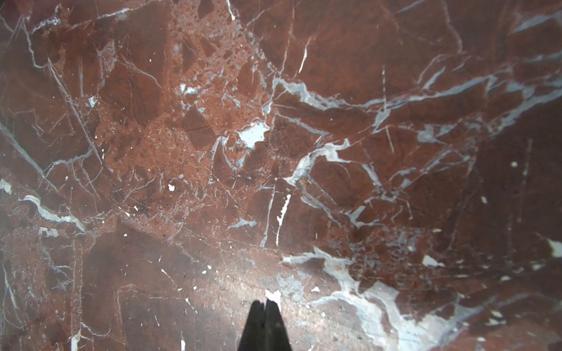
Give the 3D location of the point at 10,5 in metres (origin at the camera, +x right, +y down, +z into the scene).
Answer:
(-0.331, -0.196, 0.252)

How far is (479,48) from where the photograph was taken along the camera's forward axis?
118 millimetres

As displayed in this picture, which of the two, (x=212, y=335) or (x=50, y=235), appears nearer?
(x=212, y=335)

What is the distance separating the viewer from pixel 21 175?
0.778ft

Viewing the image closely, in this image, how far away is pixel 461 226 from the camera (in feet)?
0.38

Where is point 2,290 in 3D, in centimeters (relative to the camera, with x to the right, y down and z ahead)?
(-34.5, 13.3, 24.5)

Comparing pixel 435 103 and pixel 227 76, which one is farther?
pixel 227 76

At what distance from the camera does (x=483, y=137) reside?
11.6 centimetres

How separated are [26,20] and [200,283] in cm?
34.9

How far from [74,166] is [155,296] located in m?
0.15

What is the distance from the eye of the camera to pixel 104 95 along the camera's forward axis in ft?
0.65

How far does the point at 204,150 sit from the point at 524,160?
0.17m

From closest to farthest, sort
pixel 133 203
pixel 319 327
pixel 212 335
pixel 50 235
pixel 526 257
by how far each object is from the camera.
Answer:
pixel 526 257 < pixel 319 327 < pixel 212 335 < pixel 133 203 < pixel 50 235

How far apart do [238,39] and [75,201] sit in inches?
8.36

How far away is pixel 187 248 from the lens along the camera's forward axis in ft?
0.54

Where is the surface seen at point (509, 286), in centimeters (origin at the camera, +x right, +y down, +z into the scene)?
(10.3, 4.7, 11.1)

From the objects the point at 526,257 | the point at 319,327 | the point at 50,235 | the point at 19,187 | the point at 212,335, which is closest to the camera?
the point at 526,257

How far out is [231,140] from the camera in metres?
0.16

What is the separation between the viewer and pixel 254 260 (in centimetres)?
14.8

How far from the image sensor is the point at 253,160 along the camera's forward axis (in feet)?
0.49

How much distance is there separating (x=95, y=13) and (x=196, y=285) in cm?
25.2

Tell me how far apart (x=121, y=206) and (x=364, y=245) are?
7.65 inches

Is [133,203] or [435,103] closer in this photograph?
[435,103]
